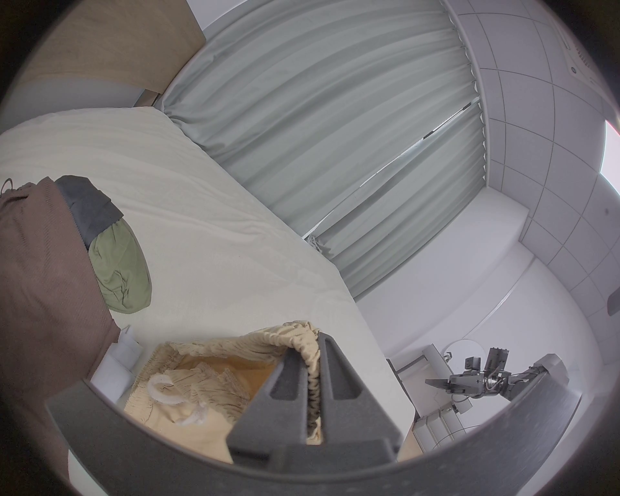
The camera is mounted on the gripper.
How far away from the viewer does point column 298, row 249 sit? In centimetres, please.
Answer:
~109.6 cm.
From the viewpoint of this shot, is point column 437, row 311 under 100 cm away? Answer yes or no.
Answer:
No.
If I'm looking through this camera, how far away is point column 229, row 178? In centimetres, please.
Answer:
~90.1 cm.
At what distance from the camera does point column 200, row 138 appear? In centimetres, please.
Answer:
~75.9 cm.
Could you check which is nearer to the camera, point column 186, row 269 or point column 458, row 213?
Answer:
Point column 186, row 269.
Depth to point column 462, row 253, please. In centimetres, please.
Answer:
~174.6 cm.
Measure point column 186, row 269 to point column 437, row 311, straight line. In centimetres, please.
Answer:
~252.8 cm.
